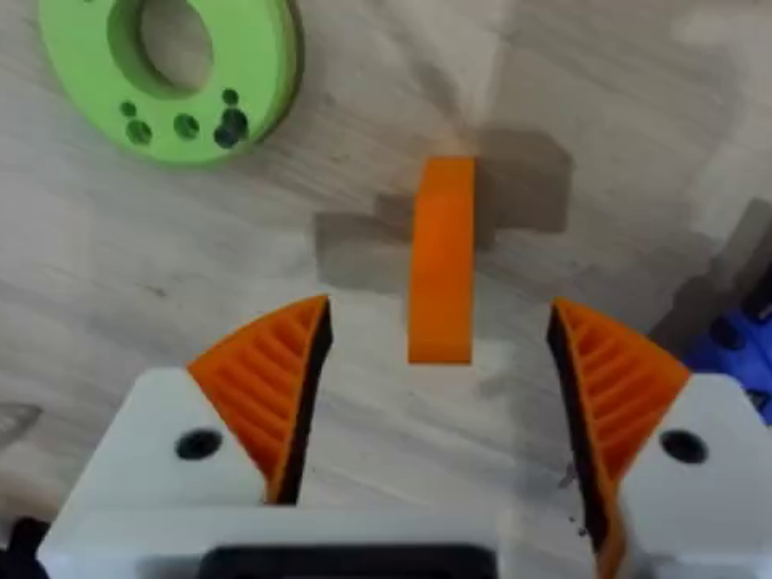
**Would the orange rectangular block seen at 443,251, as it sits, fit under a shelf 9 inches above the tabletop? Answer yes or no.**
Yes.

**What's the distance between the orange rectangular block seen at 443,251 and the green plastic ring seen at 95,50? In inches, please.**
5.8 inches.

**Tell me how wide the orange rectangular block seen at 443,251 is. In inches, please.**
0.8 inches.

